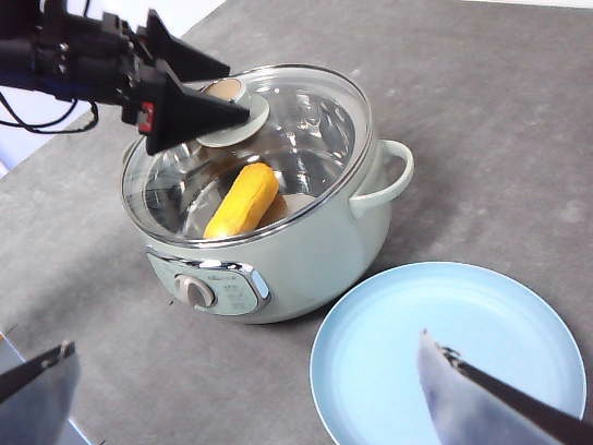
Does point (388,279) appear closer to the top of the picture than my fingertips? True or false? True.
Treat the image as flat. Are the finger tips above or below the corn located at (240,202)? In the image, the finger tips are below the corn located at (240,202).
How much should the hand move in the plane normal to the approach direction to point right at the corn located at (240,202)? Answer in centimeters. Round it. Aligning the claw with the corn located at (240,202) in the end effector's frame takes 1 centimeter to the left and 5 centimeters down.
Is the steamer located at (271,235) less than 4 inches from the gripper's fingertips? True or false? false
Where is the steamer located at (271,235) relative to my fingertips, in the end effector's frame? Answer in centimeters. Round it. Shift 2 centimeters to the right, 5 centimeters down and 25 centimeters forward.
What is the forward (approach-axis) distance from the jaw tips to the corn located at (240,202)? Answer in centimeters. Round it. Roughly 36 centimeters ahead of the tips.
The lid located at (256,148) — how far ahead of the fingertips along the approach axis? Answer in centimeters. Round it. Roughly 44 centimeters ahead of the tips.
